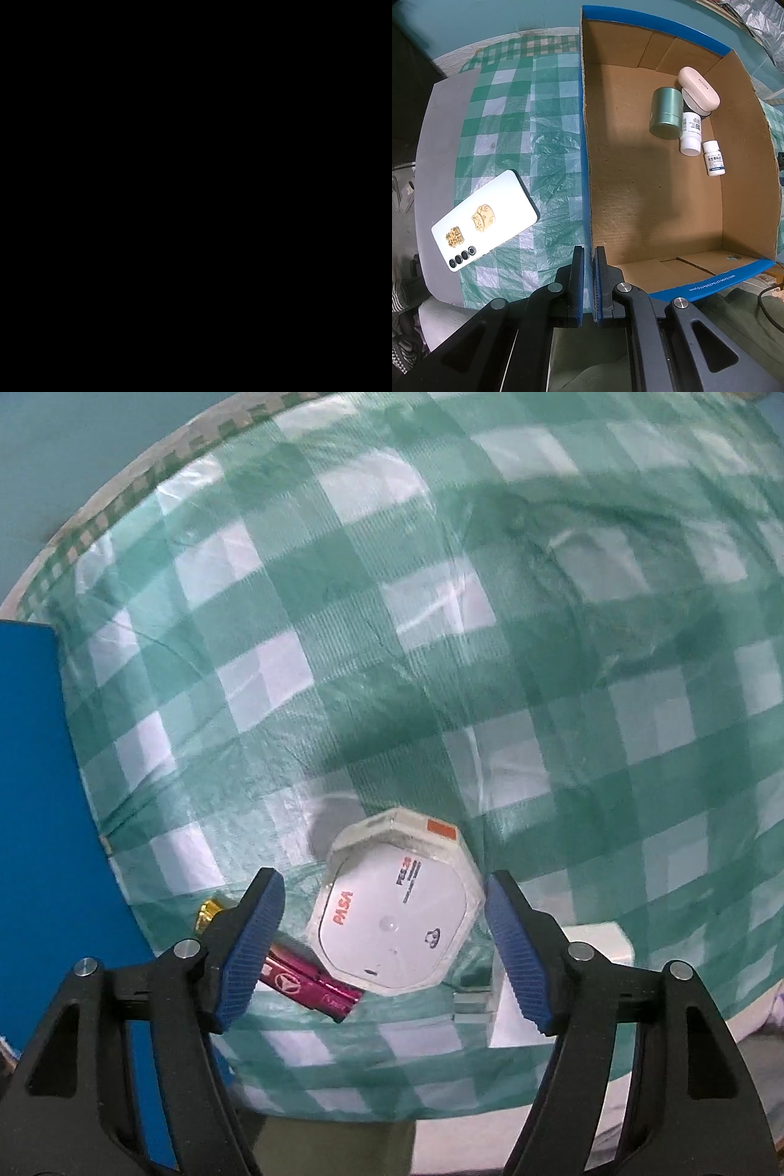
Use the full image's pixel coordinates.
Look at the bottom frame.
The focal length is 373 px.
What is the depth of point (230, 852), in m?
0.14
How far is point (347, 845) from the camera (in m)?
0.11
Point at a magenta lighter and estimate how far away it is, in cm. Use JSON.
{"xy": [311, 986], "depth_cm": 13.9}
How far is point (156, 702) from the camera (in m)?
0.14
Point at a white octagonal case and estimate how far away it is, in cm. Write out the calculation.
Position in the image: (398, 917)
Edge pixels: (323, 881), (473, 927)
Size in pixels = sqrt((473 - 323)^2 + (927 - 881)^2) = 157 px
Physical size ≈ 5.1 cm
Distance = focal length * physical size / size in pixels = 373 * 5.1 / 157 = 12.1 cm
